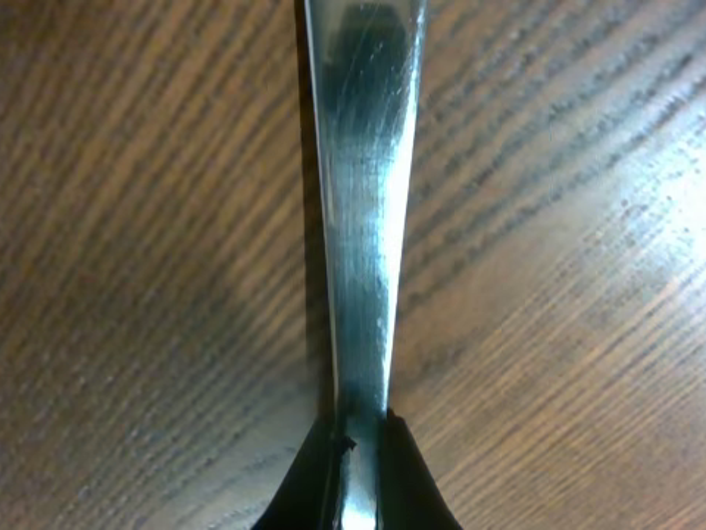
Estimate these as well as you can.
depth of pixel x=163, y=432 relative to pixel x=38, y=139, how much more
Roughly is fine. Approx. 2 cm
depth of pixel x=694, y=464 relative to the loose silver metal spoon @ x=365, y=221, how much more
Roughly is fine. Approx. 2 cm
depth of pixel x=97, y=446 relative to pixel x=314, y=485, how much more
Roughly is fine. Approx. 3 cm
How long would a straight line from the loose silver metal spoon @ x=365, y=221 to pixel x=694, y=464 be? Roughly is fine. Approx. 9 cm
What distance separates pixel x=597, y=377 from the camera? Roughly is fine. Approx. 9 cm
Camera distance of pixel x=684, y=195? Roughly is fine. Approx. 8 cm
